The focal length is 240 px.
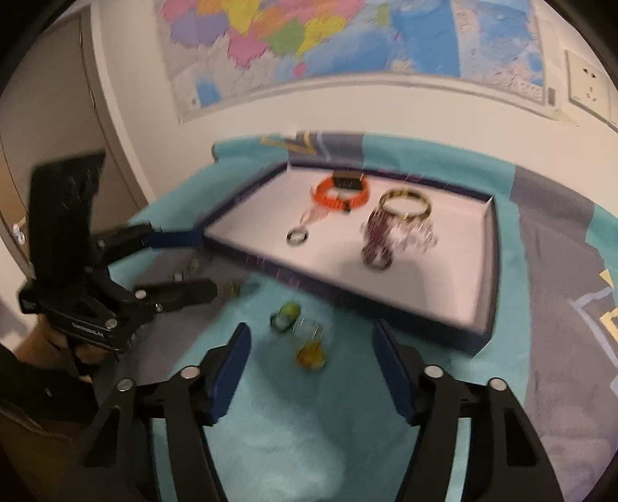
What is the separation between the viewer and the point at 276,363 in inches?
6.19

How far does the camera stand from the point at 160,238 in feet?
0.614

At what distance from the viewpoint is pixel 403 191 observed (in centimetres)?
26.5

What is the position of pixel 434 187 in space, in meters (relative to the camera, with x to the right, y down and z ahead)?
(0.147, -0.094, 0.241)

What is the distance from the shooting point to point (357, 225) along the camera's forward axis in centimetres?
24.4

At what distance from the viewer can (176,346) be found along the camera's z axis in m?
0.178

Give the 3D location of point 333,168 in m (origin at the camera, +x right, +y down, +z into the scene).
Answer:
(0.032, -0.138, 0.311)

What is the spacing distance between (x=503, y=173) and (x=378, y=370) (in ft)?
1.070

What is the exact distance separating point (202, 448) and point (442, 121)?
413 millimetres

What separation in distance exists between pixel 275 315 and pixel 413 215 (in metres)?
0.173

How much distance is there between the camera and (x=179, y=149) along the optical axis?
70.8 centimetres

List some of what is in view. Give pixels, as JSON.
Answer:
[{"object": "green ring", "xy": [286, 317]}, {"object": "yellow ring", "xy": [311, 353]}]

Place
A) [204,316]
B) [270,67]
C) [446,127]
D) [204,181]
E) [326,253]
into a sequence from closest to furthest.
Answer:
[204,316]
[326,253]
[446,127]
[270,67]
[204,181]

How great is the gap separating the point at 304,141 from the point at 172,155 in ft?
2.259

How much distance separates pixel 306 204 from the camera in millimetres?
291

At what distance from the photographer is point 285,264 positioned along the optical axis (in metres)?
0.179

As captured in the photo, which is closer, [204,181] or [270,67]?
[270,67]

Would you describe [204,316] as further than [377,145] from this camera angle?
No
